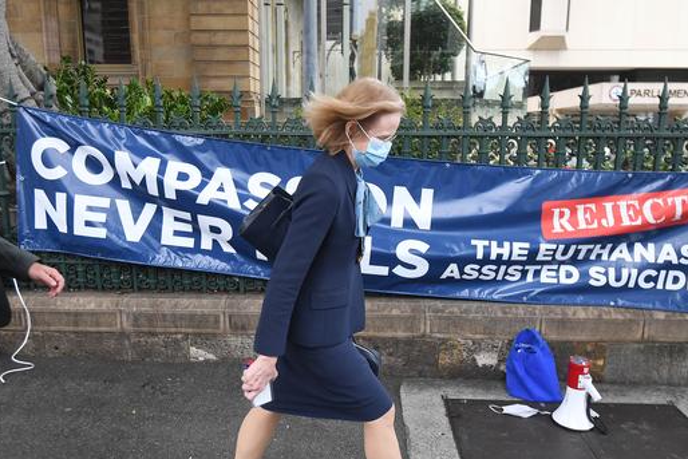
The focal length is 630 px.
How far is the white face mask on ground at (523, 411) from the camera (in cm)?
389.5
